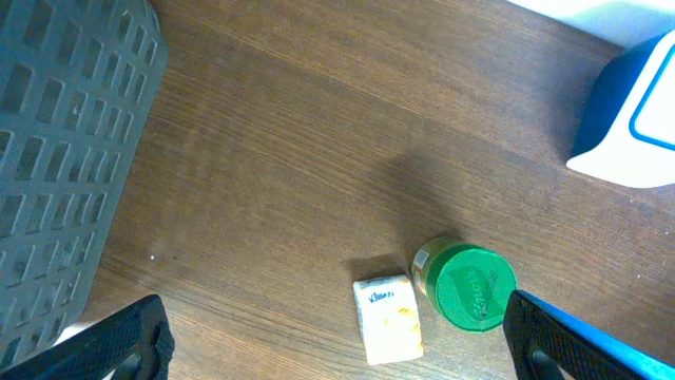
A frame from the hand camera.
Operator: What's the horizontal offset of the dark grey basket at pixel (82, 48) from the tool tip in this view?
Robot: 16.3 centimeters to the left
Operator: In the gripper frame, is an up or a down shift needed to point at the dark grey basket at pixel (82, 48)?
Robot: up
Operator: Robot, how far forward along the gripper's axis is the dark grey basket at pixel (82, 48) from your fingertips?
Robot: ~16.4 centimeters
